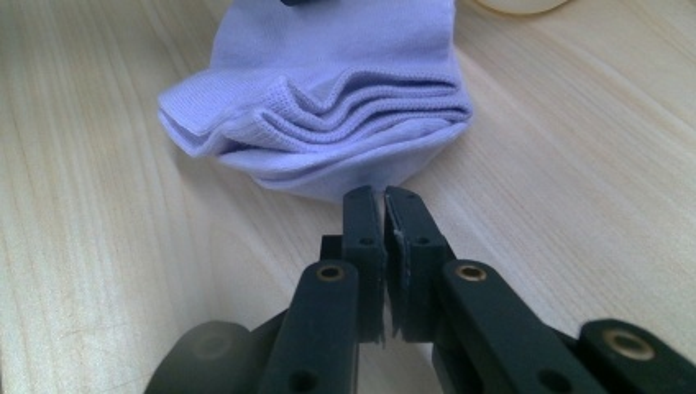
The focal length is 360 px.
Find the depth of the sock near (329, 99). Estimated at 98 millimetres.
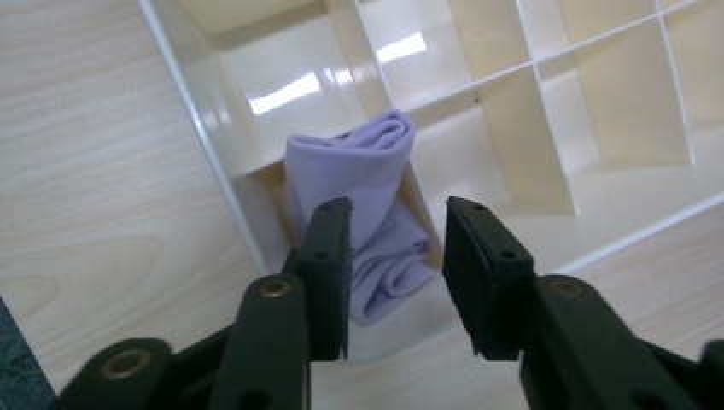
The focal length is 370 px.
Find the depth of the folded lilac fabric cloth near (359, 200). Estimated at 125 millimetres.
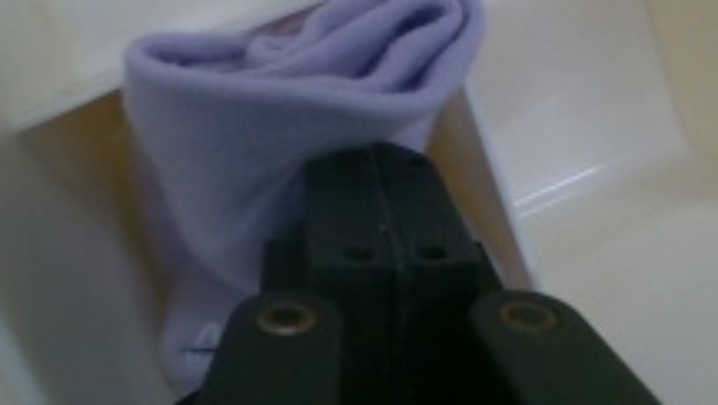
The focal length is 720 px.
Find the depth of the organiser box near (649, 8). Estimated at 150 millimetres.
